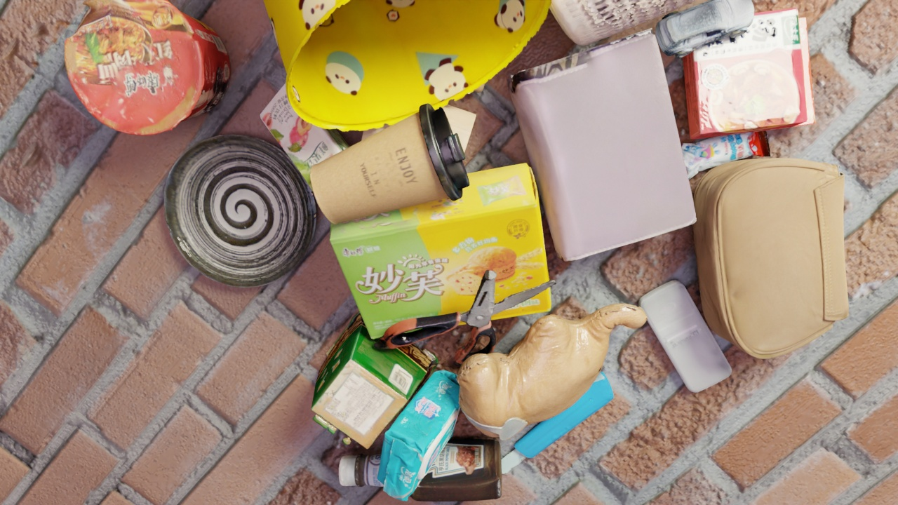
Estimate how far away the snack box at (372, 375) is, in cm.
74.1
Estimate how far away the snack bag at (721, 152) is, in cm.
68.6
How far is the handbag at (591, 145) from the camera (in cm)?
65.6
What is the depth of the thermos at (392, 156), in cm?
60.2
